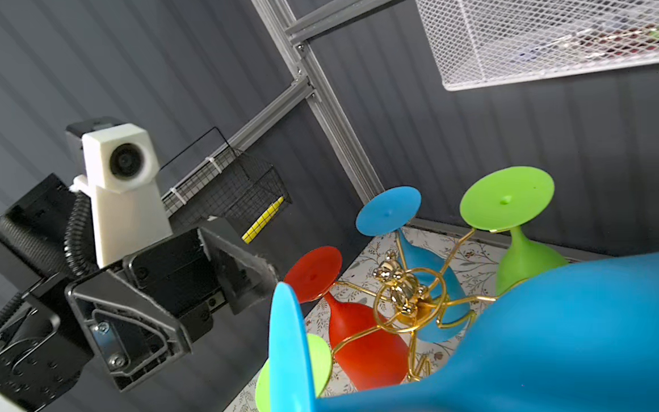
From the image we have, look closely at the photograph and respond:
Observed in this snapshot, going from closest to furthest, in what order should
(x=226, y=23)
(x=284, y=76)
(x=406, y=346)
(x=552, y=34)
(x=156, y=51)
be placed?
(x=552, y=34) < (x=406, y=346) < (x=156, y=51) < (x=226, y=23) < (x=284, y=76)

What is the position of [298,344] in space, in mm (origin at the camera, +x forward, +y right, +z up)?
(98, -8, -34)

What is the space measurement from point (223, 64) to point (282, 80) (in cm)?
13.2

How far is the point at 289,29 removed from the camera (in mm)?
787

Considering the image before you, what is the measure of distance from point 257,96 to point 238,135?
0.095 meters

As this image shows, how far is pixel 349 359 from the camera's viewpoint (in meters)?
0.432

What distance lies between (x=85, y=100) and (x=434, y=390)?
0.719m

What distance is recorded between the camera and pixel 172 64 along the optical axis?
27.82 inches

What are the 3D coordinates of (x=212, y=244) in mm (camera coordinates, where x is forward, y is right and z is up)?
(259, -81, -25)

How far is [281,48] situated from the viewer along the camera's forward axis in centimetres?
81.8

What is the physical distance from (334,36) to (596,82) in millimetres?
445

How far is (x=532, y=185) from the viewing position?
33.2 cm

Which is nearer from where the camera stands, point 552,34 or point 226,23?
point 552,34

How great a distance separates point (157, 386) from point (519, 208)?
746 mm

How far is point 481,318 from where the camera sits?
0.120 m

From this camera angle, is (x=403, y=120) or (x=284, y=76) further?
(x=284, y=76)

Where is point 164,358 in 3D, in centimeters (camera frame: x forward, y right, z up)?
(19.9, -9.0, -7.8)

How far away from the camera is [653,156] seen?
48.1cm

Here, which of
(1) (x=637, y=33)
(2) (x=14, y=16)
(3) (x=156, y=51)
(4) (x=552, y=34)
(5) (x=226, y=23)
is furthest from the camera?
(5) (x=226, y=23)

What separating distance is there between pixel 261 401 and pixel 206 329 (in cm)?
8.5

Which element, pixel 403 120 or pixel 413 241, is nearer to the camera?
pixel 403 120

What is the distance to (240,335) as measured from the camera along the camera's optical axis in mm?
837

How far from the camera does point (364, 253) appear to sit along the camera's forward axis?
92.2cm
